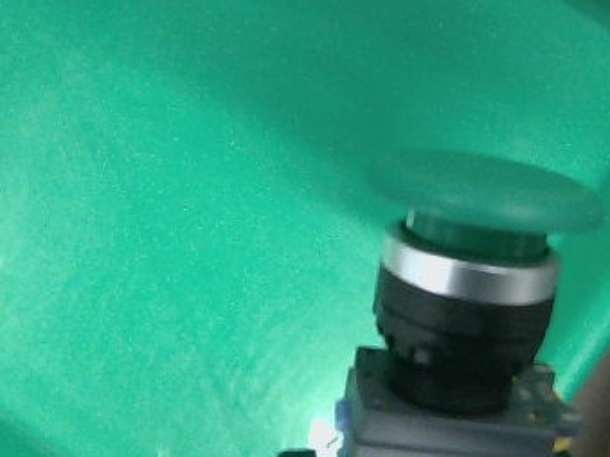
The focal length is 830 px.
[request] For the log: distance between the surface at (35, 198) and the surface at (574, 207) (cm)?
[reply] 17.6
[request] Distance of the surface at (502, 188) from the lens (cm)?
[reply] 13.7
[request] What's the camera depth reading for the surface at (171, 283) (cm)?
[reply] 25.6
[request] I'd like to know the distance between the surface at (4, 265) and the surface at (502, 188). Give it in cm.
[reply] 17.8
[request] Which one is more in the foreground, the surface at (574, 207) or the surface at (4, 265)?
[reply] surface at (574, 207)
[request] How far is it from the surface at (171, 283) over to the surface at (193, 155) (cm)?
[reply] 3.9
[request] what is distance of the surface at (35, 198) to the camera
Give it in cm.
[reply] 25.9
